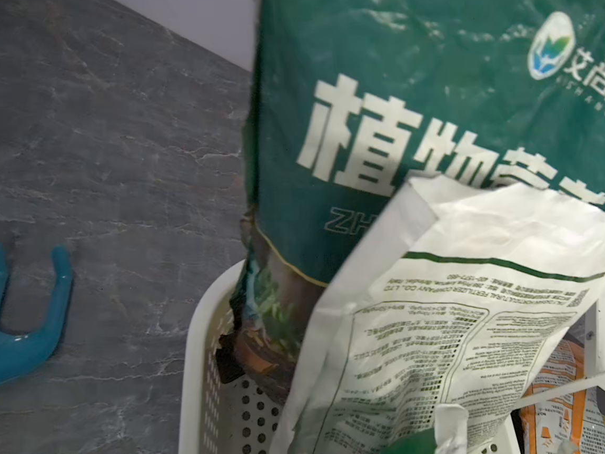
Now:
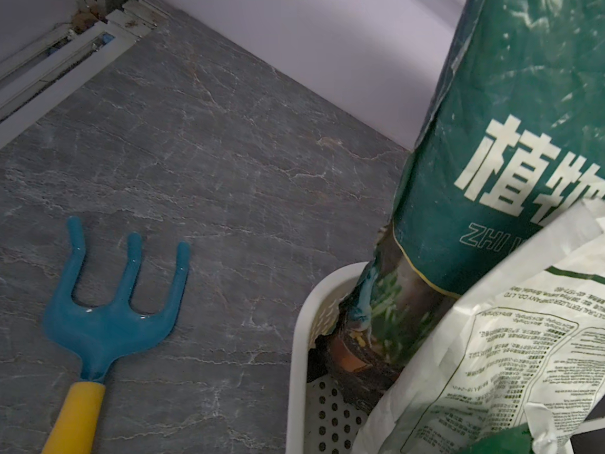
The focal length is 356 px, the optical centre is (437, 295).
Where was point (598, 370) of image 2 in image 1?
[528, 351]
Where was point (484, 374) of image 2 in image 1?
[383, 372]
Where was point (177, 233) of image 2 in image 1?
[55, 236]
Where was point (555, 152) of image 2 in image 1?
[415, 119]
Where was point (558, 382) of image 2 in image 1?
[482, 368]
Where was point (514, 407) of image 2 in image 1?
[433, 398]
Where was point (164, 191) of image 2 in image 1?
[33, 187]
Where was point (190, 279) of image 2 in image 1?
[77, 287]
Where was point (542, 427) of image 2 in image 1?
[450, 430]
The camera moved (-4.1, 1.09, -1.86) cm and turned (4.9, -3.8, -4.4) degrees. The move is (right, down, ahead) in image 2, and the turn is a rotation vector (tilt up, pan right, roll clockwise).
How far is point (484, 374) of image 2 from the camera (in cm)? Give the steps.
In image 1: (383, 372)
Lens distortion: small
With the camera's turn undone = (383, 372) rotated by (-4.9, 3.8, 4.4) degrees = (399, 400)
Shift in x = 399 - 484 = -85 px
Pixels from centre = 399 - 437 = -38 px
Depth = (focal length * move right - pixels from centre * move ahead) / shift = (356 * (-4.1) - (-38) * (-1.86)) / (-85) = (-1459.6 - 70.68) / (-85) = -1530.28 / (-85) = 18.0 cm
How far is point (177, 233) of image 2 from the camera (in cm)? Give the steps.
In image 1: (55, 236)
Lens distortion: small
With the camera's turn undone = (55, 236) rotated by (-4.9, 3.8, 4.4) degrees = (111, 244)
Shift in x = 111 - 177 = -66 px
Pixels from centre = 111 - 437 = -326 px
Depth = (focal length * move right - pixels from centre * move ahead) / shift = (356 * (-4.1) - (-326) * (-1.86)) / (-66) = (-1459.6 - 606.36) / (-66) = -2065.96 / (-66) = 31.3 cm
